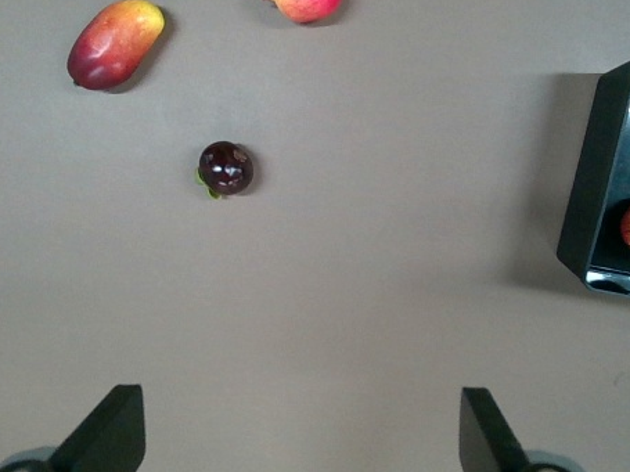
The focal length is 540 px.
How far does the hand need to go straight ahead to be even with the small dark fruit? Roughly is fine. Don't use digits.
four hundred twenty-five millimetres
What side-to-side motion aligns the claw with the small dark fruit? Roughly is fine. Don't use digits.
one hundred ten millimetres to the left
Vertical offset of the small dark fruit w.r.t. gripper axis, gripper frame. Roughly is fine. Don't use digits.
sixty-eight millimetres up
